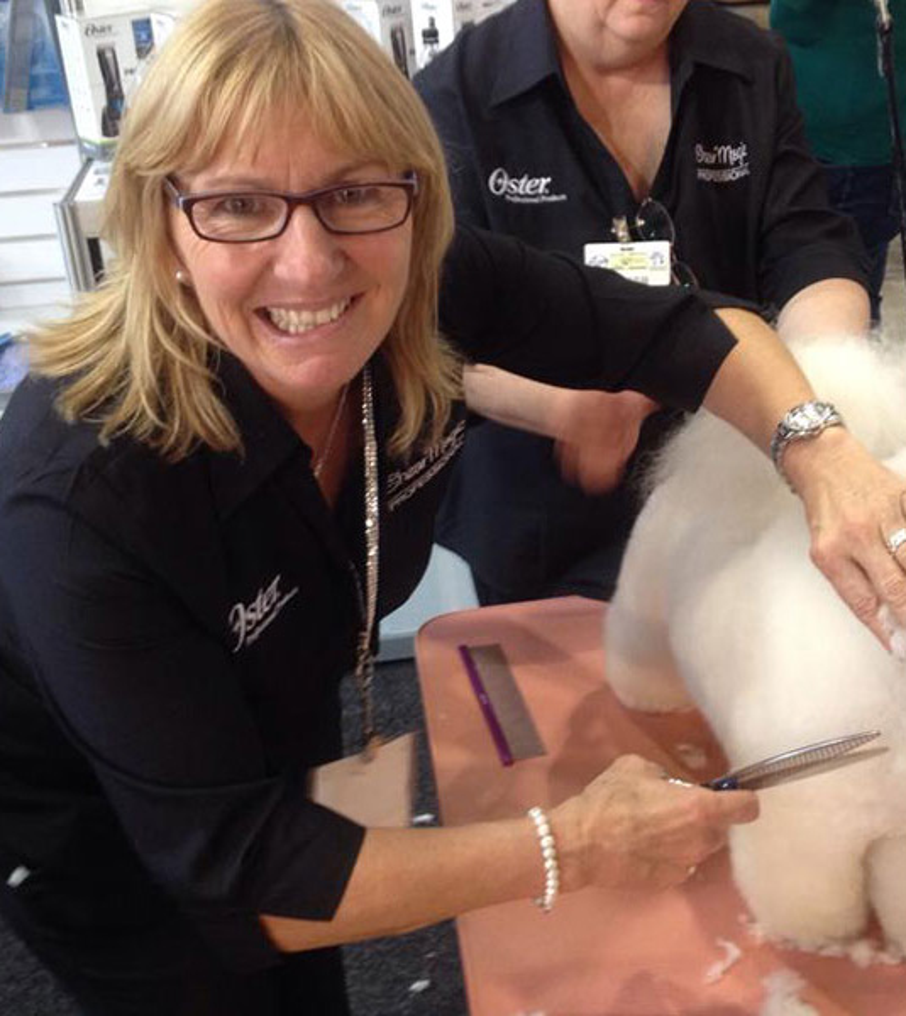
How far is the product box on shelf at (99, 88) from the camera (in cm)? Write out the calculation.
Endpoints: (105, 14), (105, 150)
True size ~ 18.8 cm
Size in the image = 150 - 14 = 136 px
Focal length ~ 1140 px
Depth = focal length * true size / size in the image = 1140 * 18.8 / 136 = 157.6 cm
